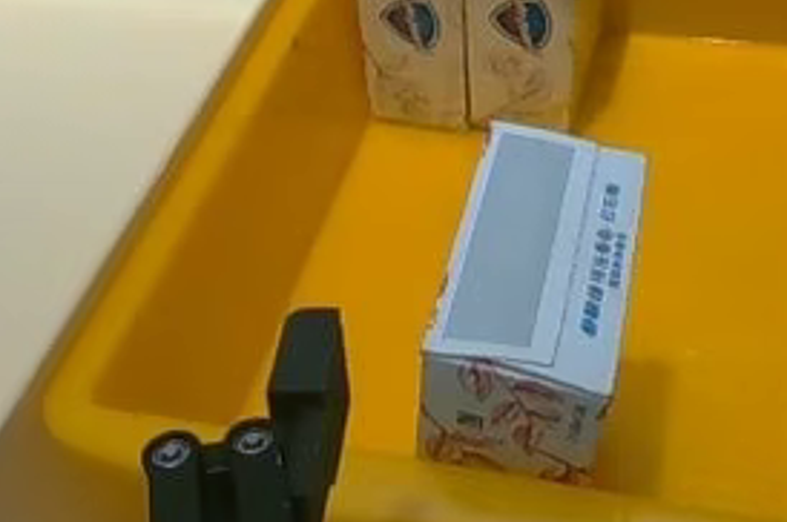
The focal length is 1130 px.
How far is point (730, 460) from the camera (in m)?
0.298
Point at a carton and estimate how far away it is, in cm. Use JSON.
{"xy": [521, 354], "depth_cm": 20.1}
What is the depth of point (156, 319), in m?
0.265
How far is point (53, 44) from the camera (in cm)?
45.2
